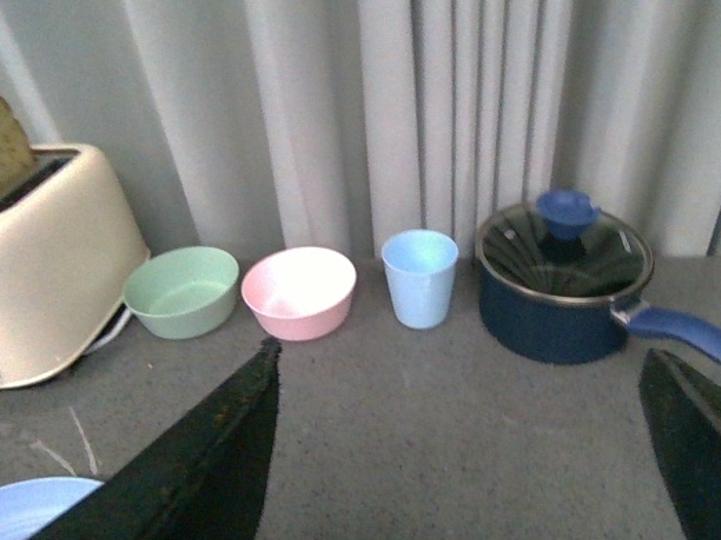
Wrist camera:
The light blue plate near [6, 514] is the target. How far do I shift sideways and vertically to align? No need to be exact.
Just 0.29 m left and 0.29 m down.
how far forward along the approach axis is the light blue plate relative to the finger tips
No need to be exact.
0.16 m ahead.
